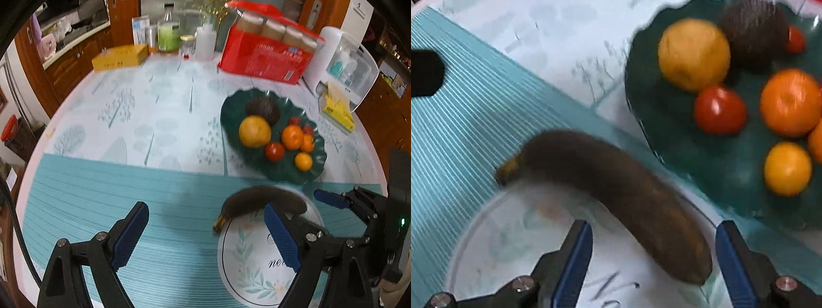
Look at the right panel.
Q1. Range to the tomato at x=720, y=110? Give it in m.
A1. 0.190 m

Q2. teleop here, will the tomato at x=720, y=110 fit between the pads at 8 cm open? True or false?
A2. True

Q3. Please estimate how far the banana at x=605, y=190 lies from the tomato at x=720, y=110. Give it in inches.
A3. 3.6 in

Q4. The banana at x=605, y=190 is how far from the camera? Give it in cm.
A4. 16.3 cm

